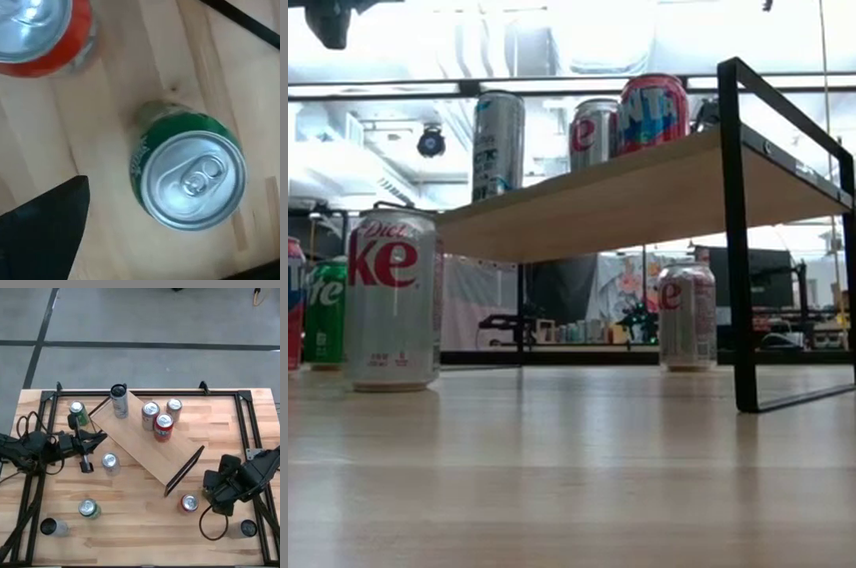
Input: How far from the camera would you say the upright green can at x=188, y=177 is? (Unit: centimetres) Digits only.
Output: 14.2
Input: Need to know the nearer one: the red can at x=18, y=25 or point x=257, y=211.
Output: red can at x=18, y=25
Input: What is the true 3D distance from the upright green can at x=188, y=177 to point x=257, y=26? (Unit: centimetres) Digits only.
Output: 17.6
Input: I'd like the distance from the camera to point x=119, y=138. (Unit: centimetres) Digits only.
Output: 25.9
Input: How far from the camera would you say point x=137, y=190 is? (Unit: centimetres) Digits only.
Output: 15.0
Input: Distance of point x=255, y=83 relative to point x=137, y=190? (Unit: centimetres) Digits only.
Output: 16.9
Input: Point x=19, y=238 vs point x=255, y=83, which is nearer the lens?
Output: point x=19, y=238
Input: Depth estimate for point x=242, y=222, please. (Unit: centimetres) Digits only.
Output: 28.1
